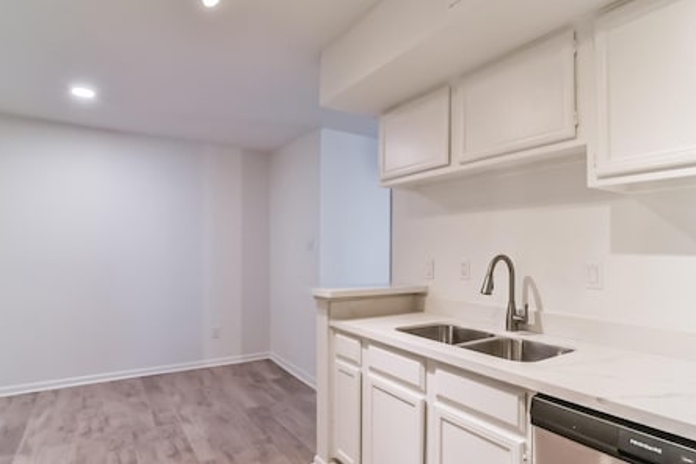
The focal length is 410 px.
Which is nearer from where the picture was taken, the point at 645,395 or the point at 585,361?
the point at 645,395

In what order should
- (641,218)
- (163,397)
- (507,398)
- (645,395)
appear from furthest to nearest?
1. (163,397)
2. (641,218)
3. (507,398)
4. (645,395)

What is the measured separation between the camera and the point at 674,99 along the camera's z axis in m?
1.33

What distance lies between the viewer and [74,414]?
3.20 metres

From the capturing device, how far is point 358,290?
2.39 metres

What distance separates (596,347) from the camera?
169 cm

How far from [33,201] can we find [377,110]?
325 centimetres

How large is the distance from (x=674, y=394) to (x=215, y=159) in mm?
4401

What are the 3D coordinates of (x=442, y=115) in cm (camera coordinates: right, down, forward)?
(50, -61, 219)

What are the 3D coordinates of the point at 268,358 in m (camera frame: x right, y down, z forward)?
(-0.93, 1.49, 4.81)

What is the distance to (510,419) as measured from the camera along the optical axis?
4.56 feet

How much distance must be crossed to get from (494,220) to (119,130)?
369 cm

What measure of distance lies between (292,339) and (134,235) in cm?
193

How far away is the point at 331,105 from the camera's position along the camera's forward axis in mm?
2595

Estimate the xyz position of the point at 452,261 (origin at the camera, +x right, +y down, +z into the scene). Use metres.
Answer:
(0.62, 0.18, 2.47)

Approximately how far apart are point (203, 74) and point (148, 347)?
2.87 m

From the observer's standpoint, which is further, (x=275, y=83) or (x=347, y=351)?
(x=275, y=83)

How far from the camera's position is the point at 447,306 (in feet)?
8.04

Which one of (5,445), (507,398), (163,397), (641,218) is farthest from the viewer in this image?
(163,397)

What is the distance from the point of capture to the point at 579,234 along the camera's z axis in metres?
1.86

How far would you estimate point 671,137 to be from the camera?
4.37ft

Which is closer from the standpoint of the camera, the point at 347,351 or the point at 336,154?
the point at 347,351

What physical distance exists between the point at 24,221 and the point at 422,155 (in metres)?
3.60
